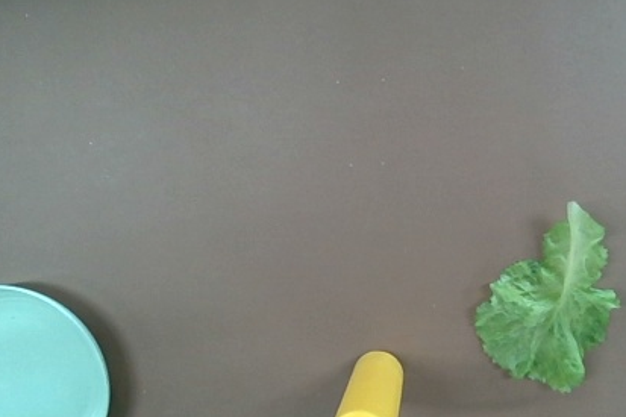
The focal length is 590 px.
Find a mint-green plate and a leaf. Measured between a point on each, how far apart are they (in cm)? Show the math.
Mint-green plate: at (9, 379), depth ≈ 57.7 cm
Leaf: at (546, 316), depth ≈ 51.9 cm
Gap in the image plane ≈ 52.0 cm
Depth gap = 57.7 - 51.9 = 5.8 cm
Total distance = sqrt(gap in the image plane^2 + depth gap^2) = sqrt(52.0^2 + 5.8^2) = 52.3 cm
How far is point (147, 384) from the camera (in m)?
0.574
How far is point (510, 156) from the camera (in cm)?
51.9
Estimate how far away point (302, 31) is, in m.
0.516
